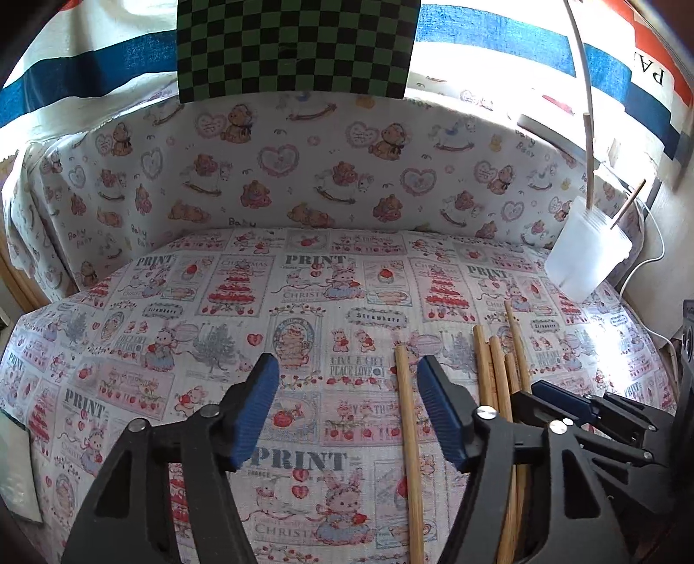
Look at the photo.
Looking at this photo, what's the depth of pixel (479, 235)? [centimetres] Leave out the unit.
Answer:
29.0
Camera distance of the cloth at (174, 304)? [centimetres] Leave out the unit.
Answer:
18.7
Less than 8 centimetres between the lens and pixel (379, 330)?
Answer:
No
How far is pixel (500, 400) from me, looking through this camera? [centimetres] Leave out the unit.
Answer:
14.3
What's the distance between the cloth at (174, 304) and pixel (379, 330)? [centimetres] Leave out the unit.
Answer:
16.6
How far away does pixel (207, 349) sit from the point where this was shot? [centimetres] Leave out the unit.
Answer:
16.4
